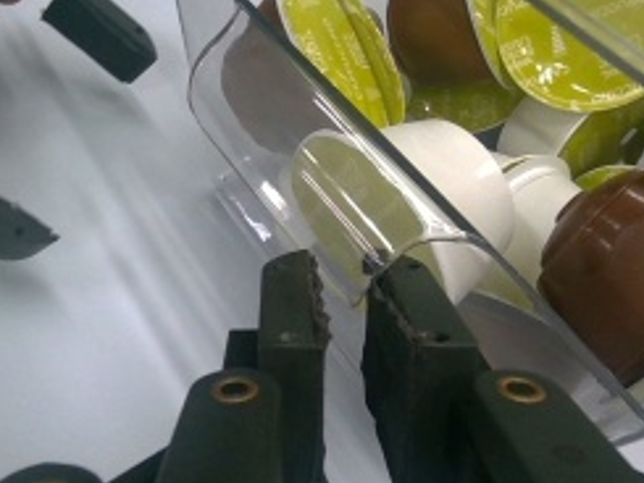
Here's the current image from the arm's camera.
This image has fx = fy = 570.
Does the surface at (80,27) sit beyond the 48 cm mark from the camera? no
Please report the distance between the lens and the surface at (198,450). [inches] about 2.3 in
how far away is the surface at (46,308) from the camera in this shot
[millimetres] about 192 mm
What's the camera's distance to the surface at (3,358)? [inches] about 7.1 in
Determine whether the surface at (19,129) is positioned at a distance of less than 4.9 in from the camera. no
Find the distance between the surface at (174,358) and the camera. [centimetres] about 18.5 cm
